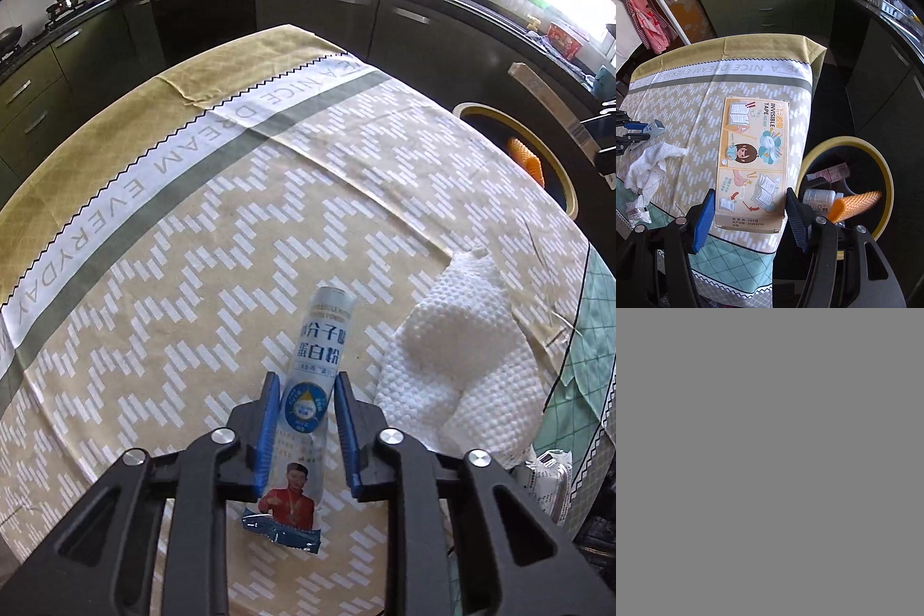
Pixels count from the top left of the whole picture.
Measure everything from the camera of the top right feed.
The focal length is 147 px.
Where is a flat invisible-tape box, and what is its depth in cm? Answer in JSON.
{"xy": [753, 161], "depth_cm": 11.9}
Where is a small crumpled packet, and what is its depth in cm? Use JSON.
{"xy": [638, 210], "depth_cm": 20.3}
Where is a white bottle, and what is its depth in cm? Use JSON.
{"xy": [819, 197], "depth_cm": 25.7}
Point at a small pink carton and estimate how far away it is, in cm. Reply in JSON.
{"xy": [830, 173], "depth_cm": 30.4}
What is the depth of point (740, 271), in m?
0.170
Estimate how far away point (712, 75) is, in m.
0.280
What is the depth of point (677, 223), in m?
0.070
